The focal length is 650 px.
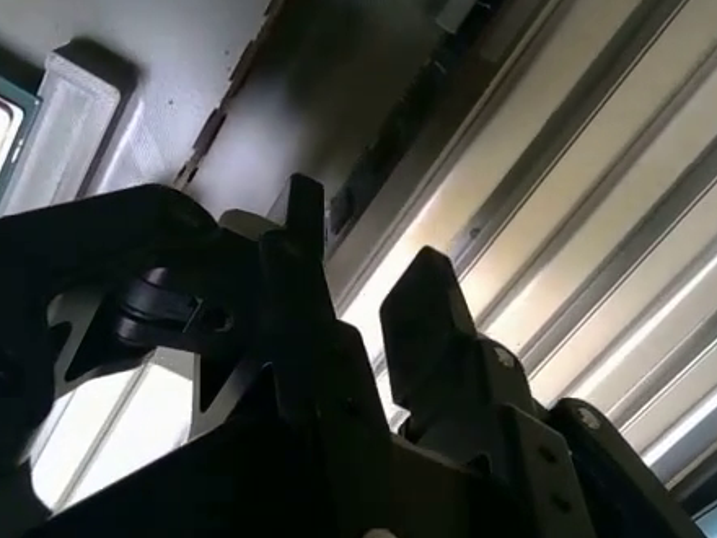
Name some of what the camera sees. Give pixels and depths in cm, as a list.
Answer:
- ram [259, 31]: 14.4 cm

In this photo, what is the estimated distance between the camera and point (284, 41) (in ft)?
0.48

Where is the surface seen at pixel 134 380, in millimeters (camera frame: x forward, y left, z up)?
(201, 71, -35)

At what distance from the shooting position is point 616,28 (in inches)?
6.17

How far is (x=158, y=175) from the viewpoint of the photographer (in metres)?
0.16

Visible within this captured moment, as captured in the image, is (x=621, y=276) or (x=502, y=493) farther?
(x=621, y=276)

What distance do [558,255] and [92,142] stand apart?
5.01 inches

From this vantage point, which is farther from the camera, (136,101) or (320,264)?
(136,101)

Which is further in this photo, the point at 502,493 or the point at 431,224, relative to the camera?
the point at 431,224

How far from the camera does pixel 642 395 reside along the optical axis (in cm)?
20.9

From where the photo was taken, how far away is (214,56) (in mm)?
148

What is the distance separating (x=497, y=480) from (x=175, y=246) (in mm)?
58

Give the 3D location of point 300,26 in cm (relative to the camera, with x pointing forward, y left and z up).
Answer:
(14.6, 1.3, 5.5)

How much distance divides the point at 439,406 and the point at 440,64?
77mm

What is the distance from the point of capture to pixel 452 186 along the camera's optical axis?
0.571 ft

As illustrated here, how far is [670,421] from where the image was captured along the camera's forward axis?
214 millimetres

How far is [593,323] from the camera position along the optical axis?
19.6 cm

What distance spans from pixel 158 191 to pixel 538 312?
0.12 metres
